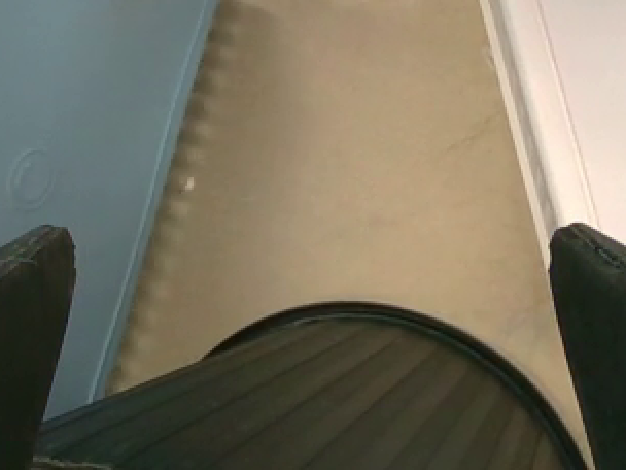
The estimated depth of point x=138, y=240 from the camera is 16 inches.
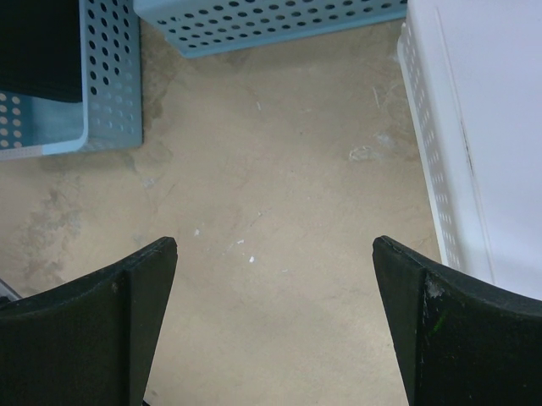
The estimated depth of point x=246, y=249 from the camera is 14 inches.
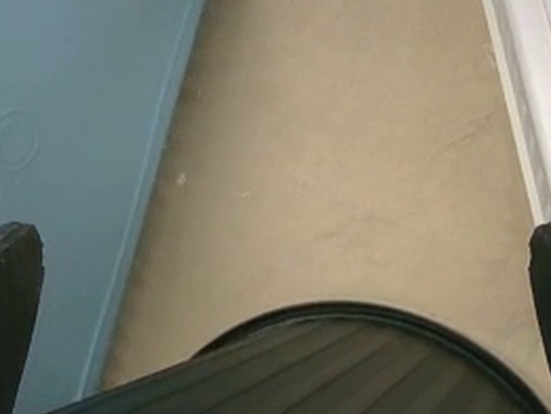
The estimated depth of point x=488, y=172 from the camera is 16 inches.
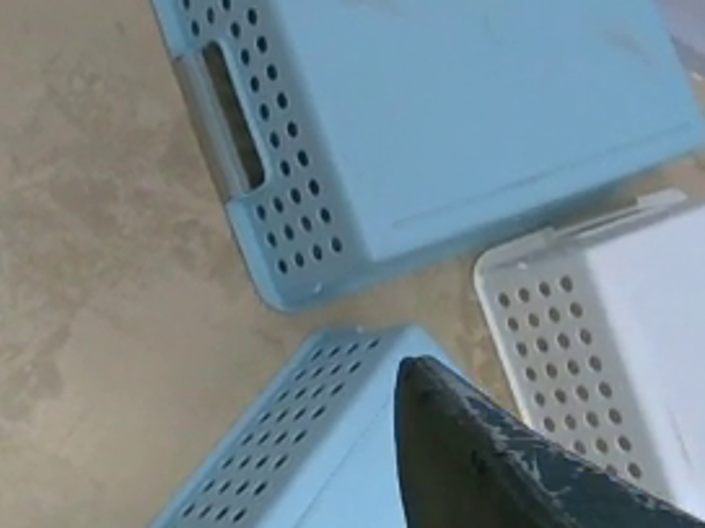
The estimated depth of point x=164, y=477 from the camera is 19 inches.
